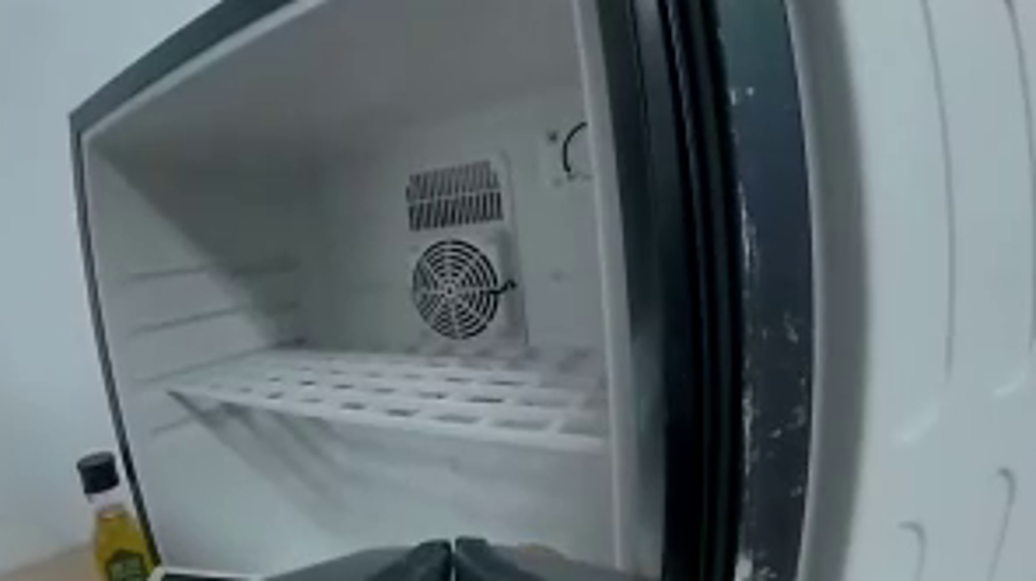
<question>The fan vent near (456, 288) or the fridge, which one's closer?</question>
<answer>the fridge</answer>
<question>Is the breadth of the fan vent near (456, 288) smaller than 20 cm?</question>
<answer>yes</answer>
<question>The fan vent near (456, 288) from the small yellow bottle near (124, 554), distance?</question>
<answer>36.1 cm</answer>
